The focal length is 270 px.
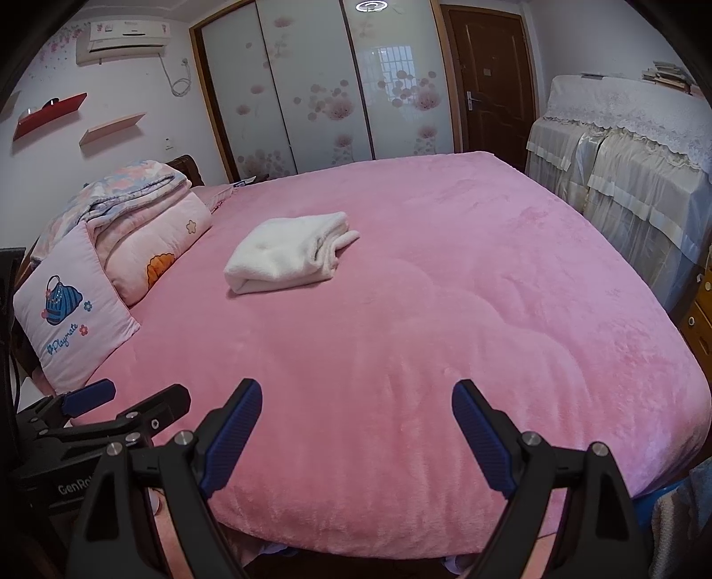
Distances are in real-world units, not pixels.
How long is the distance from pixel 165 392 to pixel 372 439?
0.24m

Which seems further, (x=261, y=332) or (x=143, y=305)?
(x=143, y=305)

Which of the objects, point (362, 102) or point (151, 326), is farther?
point (362, 102)

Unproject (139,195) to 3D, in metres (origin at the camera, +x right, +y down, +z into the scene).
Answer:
(-0.810, -0.416, 0.708)

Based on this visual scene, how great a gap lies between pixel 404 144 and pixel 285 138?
40.07 inches

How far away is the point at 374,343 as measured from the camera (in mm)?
405

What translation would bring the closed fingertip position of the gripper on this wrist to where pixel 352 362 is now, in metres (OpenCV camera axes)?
(-0.009, 0.043, 0.257)

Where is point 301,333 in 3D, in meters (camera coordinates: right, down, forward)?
(-0.094, 0.044, 0.455)

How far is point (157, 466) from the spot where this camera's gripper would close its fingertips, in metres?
0.10

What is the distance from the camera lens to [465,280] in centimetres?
47.3

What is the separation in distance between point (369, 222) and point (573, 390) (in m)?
0.66

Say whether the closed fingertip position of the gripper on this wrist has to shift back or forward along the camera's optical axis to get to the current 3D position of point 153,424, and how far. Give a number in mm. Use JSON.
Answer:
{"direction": "back", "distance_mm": 25}

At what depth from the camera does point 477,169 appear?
1041 mm

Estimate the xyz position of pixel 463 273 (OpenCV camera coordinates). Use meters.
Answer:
(0.202, -0.065, 0.492)

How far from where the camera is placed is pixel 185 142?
156.7cm

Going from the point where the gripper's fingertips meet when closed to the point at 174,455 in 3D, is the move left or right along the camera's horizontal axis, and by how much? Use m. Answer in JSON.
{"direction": "left", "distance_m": 0.061}

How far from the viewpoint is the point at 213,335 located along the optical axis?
0.50 m

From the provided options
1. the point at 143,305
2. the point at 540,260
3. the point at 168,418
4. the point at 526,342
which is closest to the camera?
the point at 168,418

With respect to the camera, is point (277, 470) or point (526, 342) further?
point (526, 342)

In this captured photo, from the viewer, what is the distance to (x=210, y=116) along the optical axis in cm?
177.7

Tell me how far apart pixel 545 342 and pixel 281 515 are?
42.7 cm

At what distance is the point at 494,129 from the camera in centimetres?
212.1

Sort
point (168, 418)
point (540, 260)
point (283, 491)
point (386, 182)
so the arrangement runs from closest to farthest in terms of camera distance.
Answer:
point (168, 418) → point (283, 491) → point (540, 260) → point (386, 182)

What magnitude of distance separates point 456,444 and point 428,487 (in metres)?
0.06

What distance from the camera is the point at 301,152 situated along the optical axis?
6.755 ft

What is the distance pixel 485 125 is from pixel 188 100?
281.1cm

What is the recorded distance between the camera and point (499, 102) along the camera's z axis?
6.251 feet
